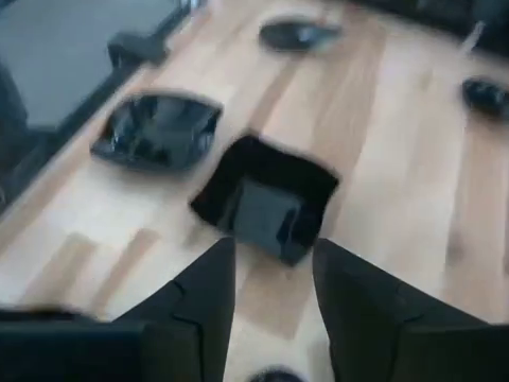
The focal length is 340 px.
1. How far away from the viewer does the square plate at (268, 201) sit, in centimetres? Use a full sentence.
The photo places the square plate at (268, 201) at a depth of 26.6 cm.
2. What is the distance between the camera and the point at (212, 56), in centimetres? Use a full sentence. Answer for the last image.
The range from the camera to the point at (212, 56) is 37.5 cm.
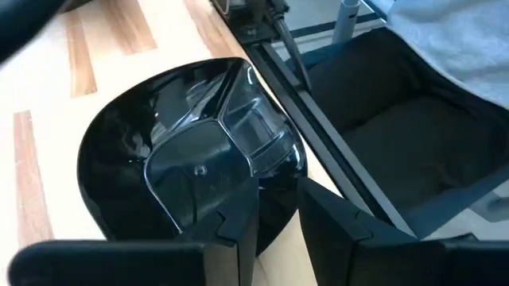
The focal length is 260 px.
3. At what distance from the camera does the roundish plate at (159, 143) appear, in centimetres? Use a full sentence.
Measured from the camera, the roundish plate at (159, 143) is 12.3 cm away.
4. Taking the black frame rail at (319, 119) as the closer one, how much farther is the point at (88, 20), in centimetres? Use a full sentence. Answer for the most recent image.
The point at (88, 20) sits deeper in the scene than the black frame rail at (319, 119), by 2.8 cm.
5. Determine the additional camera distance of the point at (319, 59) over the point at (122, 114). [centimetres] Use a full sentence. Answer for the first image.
From the viewpoint, the point at (319, 59) is farther than the point at (122, 114) by approximately 9.5 cm.
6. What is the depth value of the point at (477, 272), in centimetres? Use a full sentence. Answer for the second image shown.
The distance from the camera to the point at (477, 272) is 3.6 cm.
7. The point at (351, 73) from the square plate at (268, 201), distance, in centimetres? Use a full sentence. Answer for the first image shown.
Measured point to point, the point at (351, 73) and the square plate at (268, 201) are 19.9 cm apart.
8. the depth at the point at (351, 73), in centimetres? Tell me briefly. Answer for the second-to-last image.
The point at (351, 73) sits 37.7 cm from the camera.
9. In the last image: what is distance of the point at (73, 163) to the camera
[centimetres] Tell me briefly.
The point at (73, 163) sits 12.9 cm from the camera.
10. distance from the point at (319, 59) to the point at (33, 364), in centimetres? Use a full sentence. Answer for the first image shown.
As the crow flies, the point at (319, 59) to the point at (33, 364) is 40.0 cm.
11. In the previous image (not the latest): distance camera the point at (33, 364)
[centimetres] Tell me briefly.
The point at (33, 364) is at a depth of 3.6 cm.
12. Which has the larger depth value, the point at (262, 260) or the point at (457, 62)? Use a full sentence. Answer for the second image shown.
Between the point at (262, 260) and the point at (457, 62), the object deeper in the scene is the point at (457, 62).
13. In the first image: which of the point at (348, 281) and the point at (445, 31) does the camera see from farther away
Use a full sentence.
Of the point at (348, 281) and the point at (445, 31), the more remote from the camera is the point at (445, 31).
